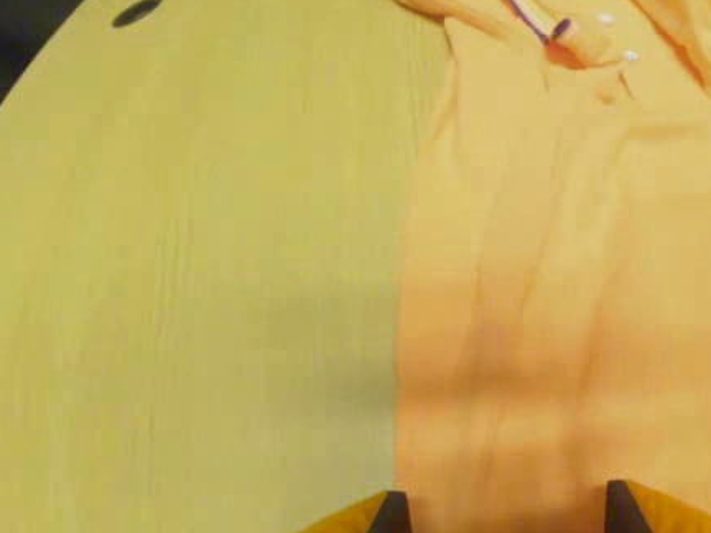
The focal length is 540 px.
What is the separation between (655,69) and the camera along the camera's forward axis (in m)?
0.24

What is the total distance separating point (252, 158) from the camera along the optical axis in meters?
0.27

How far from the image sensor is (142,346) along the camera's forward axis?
222 millimetres

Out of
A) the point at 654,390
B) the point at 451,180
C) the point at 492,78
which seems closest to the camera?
the point at 654,390

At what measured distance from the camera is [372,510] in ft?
0.44

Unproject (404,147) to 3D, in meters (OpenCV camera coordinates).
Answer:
(0.022, -0.065, 0.248)

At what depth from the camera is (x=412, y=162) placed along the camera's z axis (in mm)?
240

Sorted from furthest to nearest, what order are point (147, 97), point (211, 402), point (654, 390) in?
point (147, 97) → point (211, 402) → point (654, 390)

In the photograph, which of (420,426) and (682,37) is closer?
(420,426)

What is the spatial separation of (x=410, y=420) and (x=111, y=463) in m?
0.13

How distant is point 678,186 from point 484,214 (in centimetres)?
8.7

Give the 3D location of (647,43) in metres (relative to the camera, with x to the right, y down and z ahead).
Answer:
(0.166, -0.157, 0.254)

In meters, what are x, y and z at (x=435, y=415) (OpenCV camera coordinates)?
(0.025, 0.057, 0.169)

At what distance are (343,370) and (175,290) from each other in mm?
96

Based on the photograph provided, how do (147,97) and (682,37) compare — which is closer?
(682,37)

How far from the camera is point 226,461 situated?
0.599 feet

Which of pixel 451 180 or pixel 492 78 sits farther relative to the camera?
pixel 492 78

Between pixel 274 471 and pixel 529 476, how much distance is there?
8.9 cm

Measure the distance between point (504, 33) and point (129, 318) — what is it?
0.876ft

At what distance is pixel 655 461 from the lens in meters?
0.14

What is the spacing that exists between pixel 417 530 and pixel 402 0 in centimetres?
36.4

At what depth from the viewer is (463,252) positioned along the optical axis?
201 millimetres

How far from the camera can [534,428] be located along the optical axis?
15.7cm
